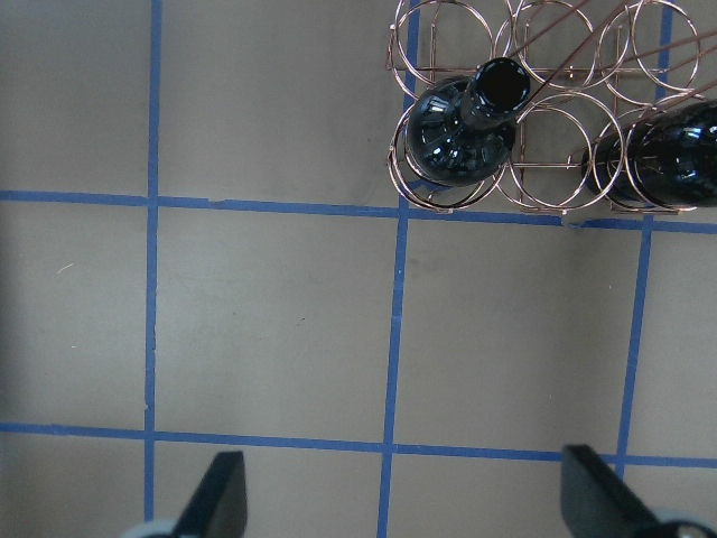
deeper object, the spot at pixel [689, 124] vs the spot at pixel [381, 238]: spot at pixel [381, 238]
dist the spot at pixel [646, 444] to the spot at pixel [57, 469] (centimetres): 60.9
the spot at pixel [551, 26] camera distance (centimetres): 47.9
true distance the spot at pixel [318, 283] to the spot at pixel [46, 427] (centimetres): 32.1
